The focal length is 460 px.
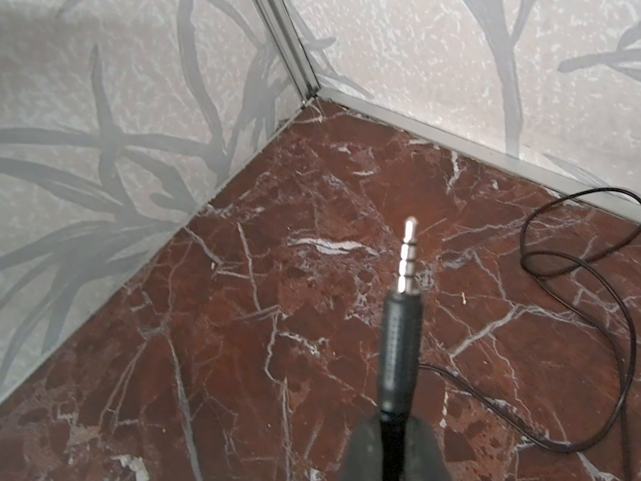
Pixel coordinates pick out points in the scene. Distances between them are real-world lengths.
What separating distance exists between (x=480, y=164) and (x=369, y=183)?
5.72 inches

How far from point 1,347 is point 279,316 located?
0.397 meters

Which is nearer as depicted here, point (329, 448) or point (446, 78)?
point (329, 448)

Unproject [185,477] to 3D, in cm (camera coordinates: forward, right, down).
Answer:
(48.5, -12.0, 20.4)

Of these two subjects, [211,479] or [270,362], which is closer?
[211,479]

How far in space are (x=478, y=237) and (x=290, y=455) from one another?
0.274m

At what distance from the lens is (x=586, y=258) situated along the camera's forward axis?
1.410 feet

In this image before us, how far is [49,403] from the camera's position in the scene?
1.981 ft

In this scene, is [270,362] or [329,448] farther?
[270,362]

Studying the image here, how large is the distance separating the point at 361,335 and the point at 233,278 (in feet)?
0.630

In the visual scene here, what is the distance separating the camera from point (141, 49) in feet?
2.050

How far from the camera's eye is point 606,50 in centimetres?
36.1

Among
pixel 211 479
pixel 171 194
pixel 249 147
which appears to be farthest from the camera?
pixel 249 147

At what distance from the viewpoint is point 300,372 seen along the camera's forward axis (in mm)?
495

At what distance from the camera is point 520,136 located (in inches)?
20.43

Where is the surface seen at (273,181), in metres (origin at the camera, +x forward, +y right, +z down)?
(0.669, -0.062, -0.083)

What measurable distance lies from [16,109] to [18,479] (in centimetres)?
37.6

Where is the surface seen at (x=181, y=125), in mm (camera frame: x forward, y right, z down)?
(705, -202, -164)

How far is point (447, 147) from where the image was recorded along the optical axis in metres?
0.582

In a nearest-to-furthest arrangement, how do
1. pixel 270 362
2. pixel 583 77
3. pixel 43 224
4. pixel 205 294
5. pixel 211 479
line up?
pixel 583 77 < pixel 211 479 < pixel 270 362 < pixel 205 294 < pixel 43 224

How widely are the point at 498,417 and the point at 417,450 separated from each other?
357 mm

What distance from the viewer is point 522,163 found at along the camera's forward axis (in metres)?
0.527

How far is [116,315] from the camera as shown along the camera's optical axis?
0.640 meters
